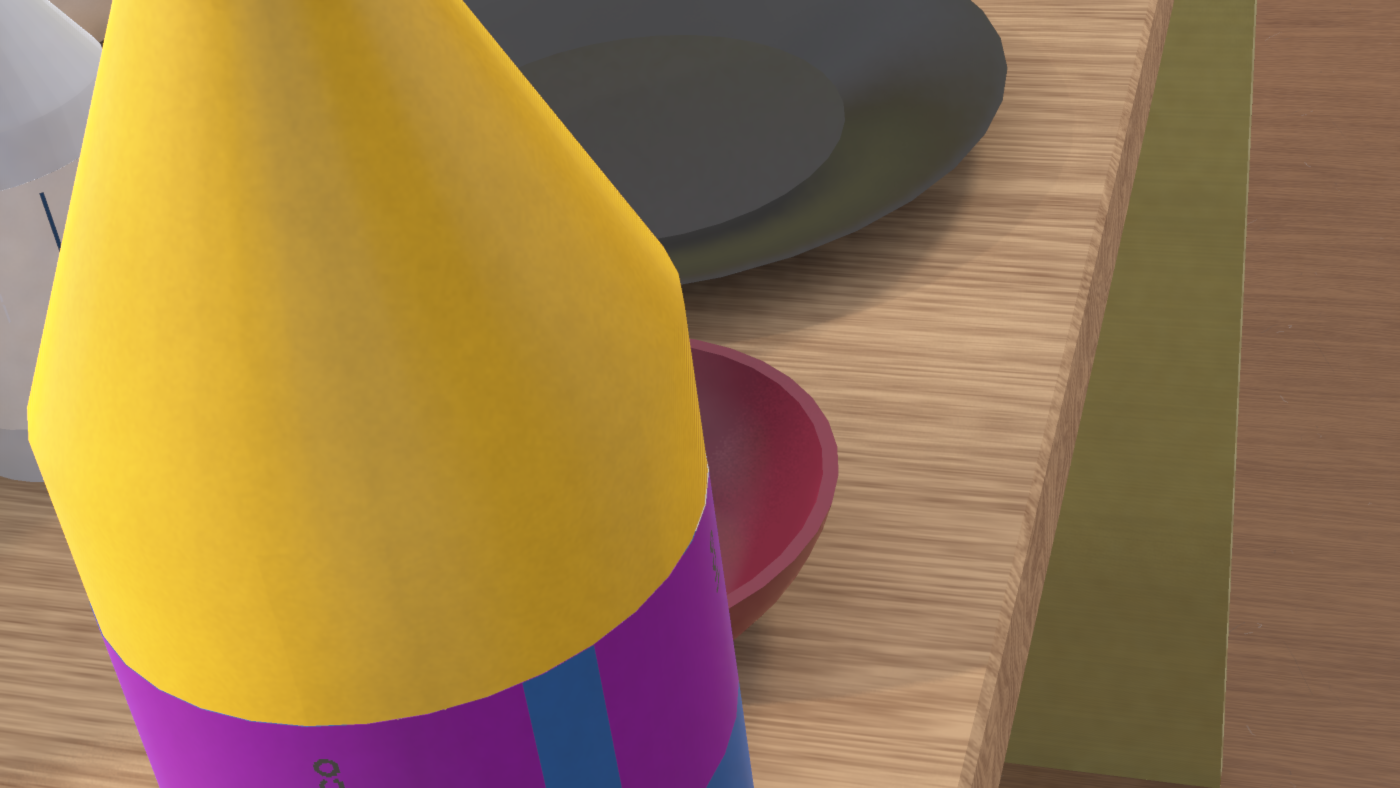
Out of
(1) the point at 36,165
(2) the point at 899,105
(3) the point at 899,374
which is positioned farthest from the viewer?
(2) the point at 899,105

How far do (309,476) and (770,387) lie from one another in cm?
23.7

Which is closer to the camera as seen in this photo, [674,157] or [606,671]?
[606,671]

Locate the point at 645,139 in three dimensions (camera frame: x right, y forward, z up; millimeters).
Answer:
(-15, 565, 69)

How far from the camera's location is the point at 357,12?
187mm

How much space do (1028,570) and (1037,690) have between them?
35.26 inches

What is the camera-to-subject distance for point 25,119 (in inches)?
16.83

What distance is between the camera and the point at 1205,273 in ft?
3.561

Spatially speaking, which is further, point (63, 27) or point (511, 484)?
point (63, 27)

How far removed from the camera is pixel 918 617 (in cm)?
40.4

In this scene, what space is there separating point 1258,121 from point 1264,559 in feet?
2.077

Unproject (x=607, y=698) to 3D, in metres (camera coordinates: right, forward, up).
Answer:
(-0.010, 0.215, -0.031)

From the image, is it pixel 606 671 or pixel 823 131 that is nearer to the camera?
pixel 606 671

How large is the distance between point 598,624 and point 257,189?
0.056m

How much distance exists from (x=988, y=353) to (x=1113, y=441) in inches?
28.09

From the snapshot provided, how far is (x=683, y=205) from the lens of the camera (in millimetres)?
534

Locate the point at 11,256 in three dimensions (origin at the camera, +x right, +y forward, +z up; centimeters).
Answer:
(-14.6, 44.0, 2.9)

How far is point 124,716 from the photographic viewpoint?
0.407 m

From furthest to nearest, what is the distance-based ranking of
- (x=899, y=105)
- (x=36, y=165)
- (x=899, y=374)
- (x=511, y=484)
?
(x=899, y=105)
(x=899, y=374)
(x=36, y=165)
(x=511, y=484)

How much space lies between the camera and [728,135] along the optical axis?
0.561 m

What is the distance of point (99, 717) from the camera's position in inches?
16.06

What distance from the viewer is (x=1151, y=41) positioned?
601 millimetres

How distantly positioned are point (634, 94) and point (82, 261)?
1.305 ft
